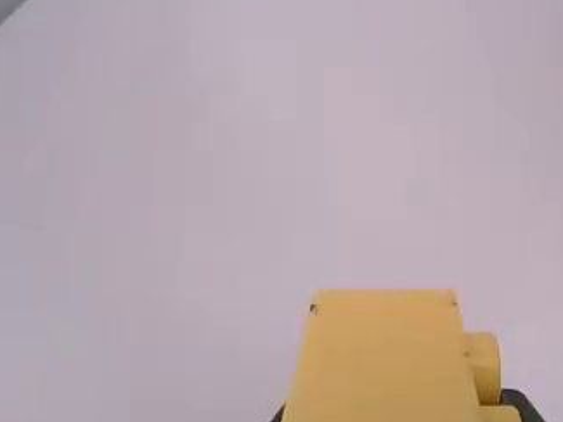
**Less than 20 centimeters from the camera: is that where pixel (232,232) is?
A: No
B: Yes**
A

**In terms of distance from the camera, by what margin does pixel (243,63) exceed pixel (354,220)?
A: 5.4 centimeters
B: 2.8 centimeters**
A

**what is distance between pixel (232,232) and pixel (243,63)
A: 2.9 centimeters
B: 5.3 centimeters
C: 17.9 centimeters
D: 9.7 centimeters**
D

